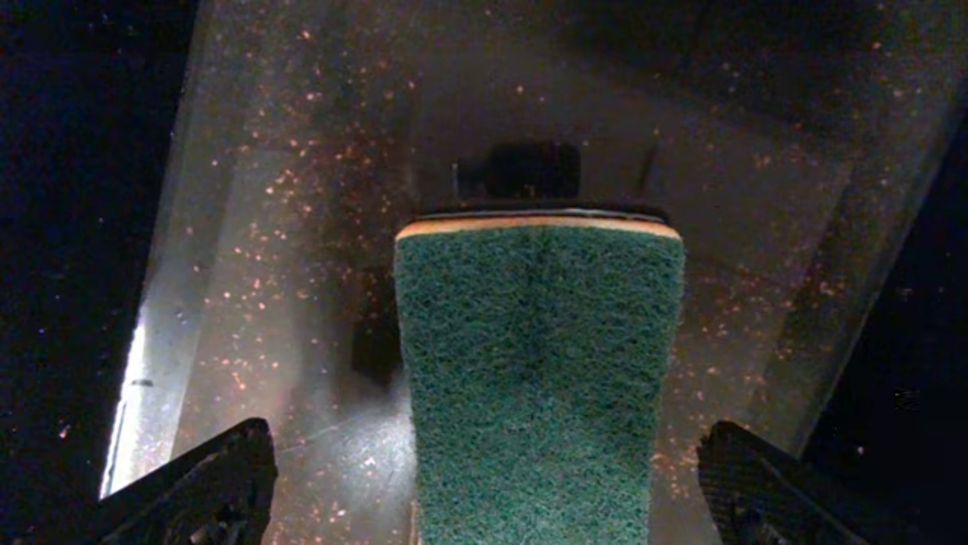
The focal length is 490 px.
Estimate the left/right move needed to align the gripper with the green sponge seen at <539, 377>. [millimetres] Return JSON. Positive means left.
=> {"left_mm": -11}
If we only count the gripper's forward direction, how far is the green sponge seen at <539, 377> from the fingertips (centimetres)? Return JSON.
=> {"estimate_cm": 0.5}
